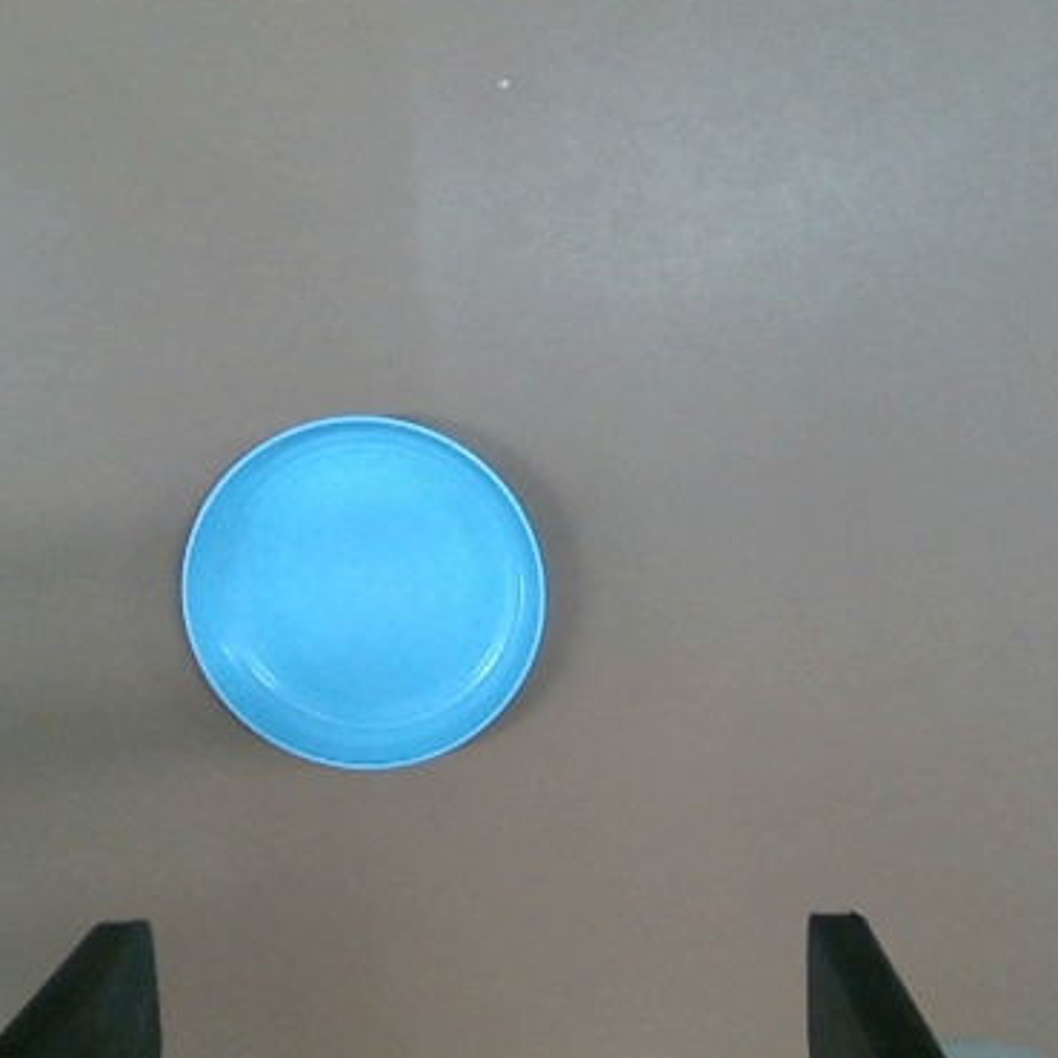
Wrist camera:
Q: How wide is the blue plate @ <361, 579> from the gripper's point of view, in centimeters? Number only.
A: 19.8
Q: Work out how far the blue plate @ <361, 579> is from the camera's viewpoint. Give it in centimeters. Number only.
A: 61.9
